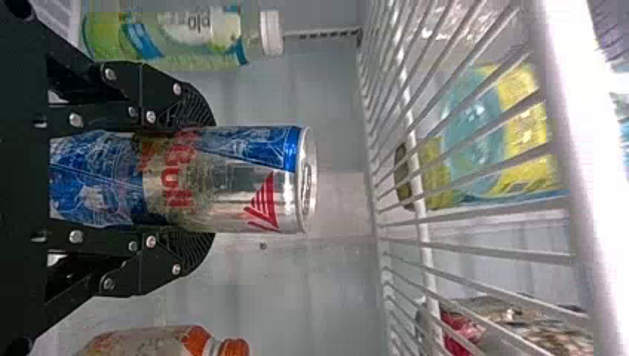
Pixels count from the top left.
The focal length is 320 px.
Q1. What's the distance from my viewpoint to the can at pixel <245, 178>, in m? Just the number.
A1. 0.137

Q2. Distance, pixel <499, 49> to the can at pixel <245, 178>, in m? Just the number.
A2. 0.295

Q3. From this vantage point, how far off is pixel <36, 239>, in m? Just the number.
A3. 0.084

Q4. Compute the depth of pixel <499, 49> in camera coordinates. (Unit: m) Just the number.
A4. 0.309

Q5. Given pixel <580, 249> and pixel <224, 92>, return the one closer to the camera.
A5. pixel <580, 249>

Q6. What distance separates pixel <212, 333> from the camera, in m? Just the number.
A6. 0.408

